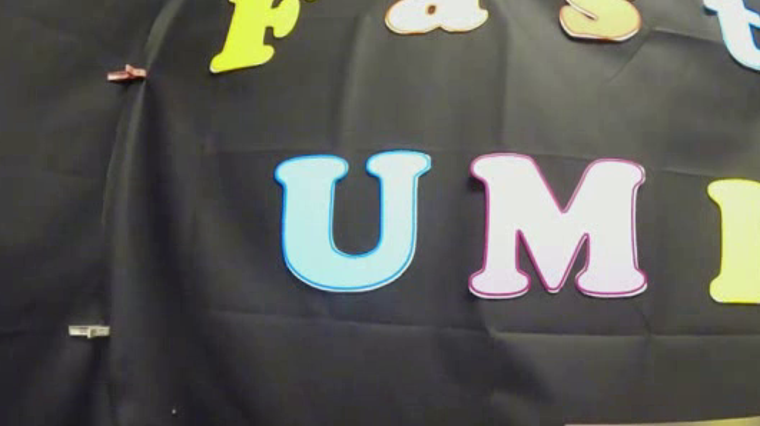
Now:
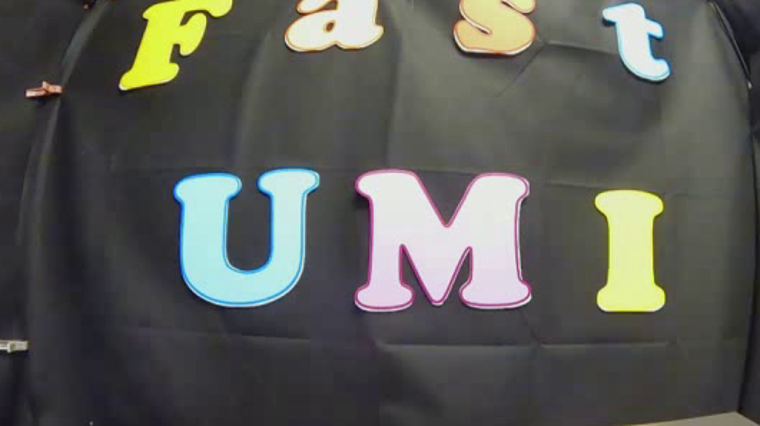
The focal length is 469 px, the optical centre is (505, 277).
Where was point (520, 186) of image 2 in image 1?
[635, 172]
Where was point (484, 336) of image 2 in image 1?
[597, 325]
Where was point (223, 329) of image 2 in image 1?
[327, 315]
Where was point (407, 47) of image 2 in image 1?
[514, 31]
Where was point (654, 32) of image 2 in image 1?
[755, 22]
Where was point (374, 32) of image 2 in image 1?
[478, 15]
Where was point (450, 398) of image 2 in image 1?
[561, 388]
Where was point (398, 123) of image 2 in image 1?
[511, 107]
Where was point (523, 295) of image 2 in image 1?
[638, 283]
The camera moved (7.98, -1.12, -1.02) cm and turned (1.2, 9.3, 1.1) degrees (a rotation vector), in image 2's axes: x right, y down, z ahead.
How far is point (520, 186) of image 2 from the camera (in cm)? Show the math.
In image 1: (635, 172)
Lens distortion: too large to triangulate
Estimated depth: about 95.5 cm
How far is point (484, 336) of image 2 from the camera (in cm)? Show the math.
In image 1: (597, 325)
Lens distortion: too large to triangulate
Estimated depth: about 92.2 cm
